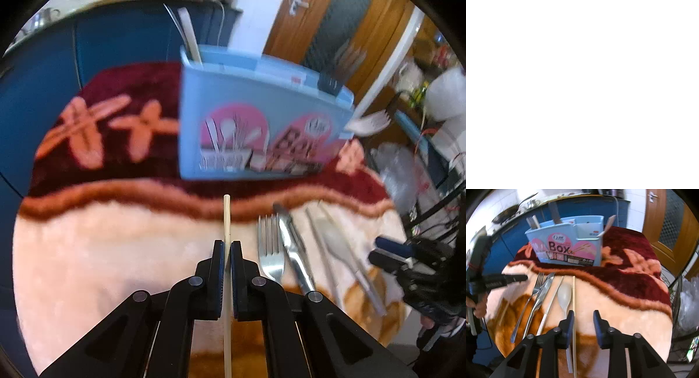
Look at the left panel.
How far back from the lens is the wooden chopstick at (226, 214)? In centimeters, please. 14.2 centimeters
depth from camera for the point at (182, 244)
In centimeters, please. 13.4 centimeters
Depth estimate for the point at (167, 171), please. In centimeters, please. 16.8 centimeters
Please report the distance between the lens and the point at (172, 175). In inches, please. 6.6 inches
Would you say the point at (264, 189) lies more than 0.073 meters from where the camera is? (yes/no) yes
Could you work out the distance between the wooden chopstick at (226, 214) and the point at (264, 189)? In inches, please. 2.3 inches
